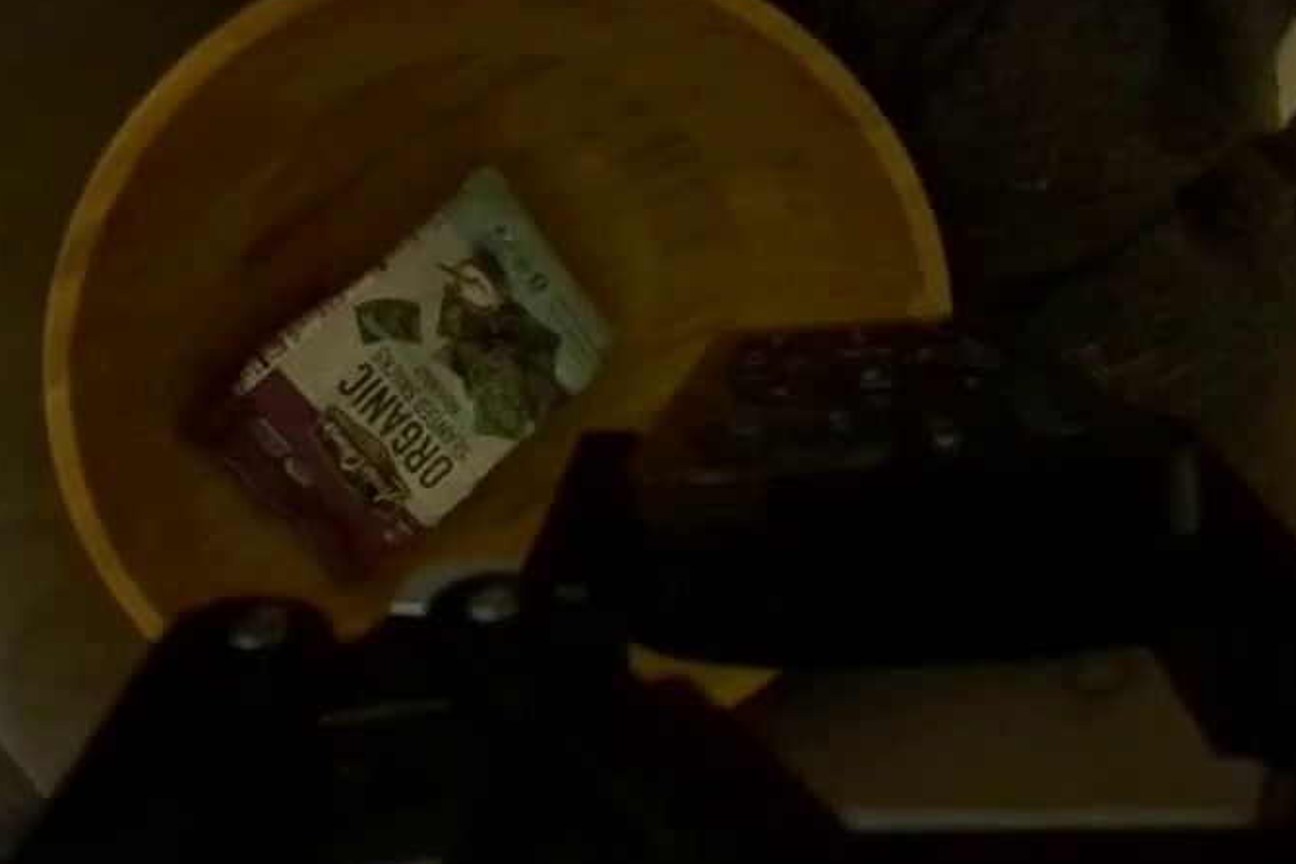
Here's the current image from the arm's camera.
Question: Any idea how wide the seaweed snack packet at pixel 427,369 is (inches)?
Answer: 3.4 in, roughly.

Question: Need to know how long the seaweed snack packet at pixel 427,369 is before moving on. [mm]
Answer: My estimate is 136 mm.

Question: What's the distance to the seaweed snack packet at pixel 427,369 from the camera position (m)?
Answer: That's 0.514 m.

